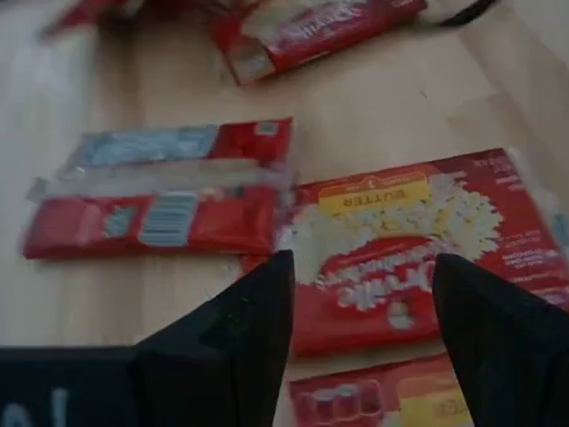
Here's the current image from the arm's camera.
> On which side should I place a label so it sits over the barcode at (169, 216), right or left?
left
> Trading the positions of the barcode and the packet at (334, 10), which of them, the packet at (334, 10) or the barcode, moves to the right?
the barcode
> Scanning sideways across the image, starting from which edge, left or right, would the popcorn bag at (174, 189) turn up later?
right
